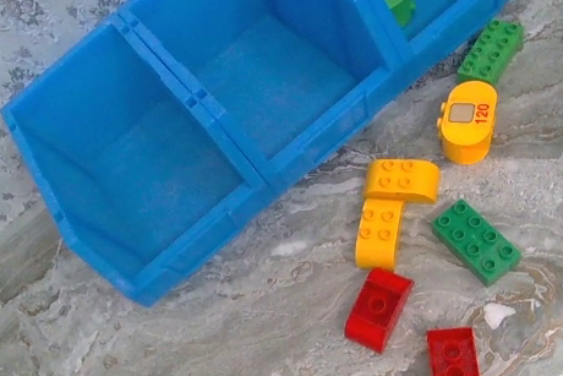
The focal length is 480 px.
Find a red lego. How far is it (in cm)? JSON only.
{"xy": [383, 294], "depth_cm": 37.1}
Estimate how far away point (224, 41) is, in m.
0.55
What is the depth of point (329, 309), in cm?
40.1
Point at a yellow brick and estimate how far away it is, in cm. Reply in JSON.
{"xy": [408, 180], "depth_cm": 40.0}
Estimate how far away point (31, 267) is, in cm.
53.2
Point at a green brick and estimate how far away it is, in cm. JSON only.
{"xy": [487, 254], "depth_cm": 35.8}
